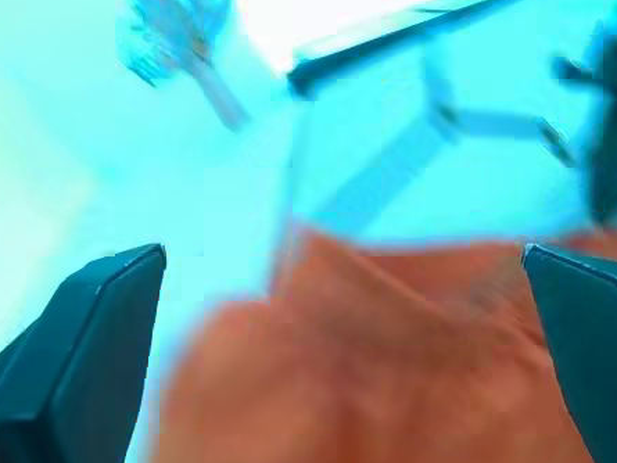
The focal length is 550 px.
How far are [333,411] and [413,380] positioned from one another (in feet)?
0.16

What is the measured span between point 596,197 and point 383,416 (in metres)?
0.17

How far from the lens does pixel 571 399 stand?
0.297 feet

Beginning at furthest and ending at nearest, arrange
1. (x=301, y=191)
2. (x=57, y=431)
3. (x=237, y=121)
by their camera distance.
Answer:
(x=237, y=121), (x=301, y=191), (x=57, y=431)

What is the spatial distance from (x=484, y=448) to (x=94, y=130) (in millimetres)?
785

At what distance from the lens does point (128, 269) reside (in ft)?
0.28

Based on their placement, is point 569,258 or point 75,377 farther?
point 569,258

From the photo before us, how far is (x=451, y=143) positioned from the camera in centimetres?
49.5

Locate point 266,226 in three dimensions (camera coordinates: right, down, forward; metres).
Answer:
(-0.043, -0.005, 0.553)

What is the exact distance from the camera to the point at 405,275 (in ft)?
1.16

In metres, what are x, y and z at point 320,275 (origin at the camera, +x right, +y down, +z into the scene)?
(0.008, 0.029, 0.366)

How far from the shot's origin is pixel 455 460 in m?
0.27

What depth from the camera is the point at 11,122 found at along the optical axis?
75.5 cm

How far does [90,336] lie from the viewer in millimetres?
69

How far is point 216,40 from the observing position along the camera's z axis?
627mm

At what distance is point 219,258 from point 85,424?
49.0cm

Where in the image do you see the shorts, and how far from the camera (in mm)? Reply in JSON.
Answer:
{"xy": [404, 429], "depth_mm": 286}

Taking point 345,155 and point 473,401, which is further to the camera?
point 345,155
